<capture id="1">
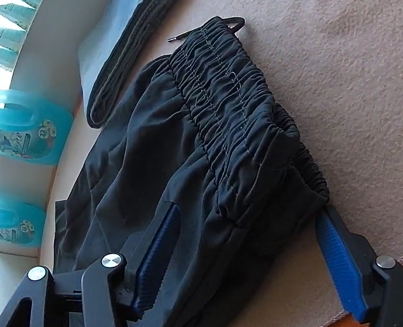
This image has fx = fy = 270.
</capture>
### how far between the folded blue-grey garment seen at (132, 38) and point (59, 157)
40.0 cm.

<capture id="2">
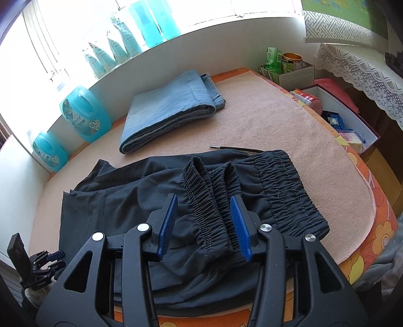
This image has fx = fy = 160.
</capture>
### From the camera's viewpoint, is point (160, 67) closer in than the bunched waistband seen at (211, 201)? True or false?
False.

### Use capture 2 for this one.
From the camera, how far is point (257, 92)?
34.9 cm.

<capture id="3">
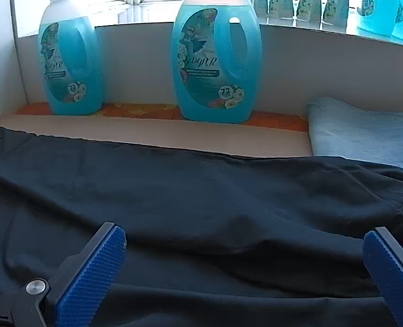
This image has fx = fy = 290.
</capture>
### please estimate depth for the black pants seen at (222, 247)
26.3 cm.

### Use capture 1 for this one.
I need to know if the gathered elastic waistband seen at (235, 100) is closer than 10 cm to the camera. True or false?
False.

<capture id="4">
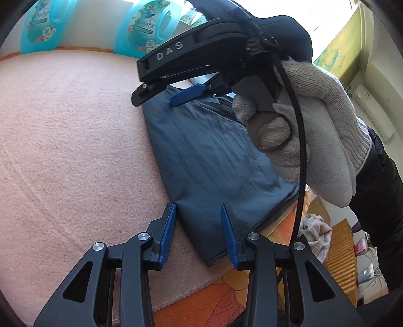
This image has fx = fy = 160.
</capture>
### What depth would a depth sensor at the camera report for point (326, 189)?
9.4 cm.

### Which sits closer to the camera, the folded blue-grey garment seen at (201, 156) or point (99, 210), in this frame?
Point (99, 210).

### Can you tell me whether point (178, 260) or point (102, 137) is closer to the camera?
Point (178, 260).

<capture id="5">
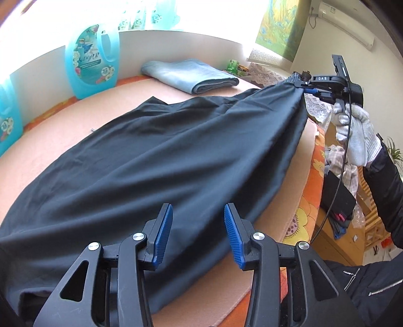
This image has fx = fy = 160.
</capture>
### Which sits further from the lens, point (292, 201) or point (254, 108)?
Point (254, 108).

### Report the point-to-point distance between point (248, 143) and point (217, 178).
7.2 cm.

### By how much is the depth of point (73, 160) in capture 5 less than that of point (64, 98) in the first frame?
39.4 cm.

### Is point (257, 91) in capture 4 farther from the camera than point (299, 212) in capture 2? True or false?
False.

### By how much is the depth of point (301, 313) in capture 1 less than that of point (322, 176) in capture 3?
22.0 cm.

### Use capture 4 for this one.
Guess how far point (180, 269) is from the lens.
10.1 cm.

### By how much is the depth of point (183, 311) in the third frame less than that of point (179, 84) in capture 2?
19.6 cm.

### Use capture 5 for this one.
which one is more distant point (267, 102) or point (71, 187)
Point (267, 102).

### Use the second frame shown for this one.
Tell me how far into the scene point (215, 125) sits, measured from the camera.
31.1 cm.

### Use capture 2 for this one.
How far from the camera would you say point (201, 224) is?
14.6 cm.

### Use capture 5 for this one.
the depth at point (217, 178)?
17.4 cm.

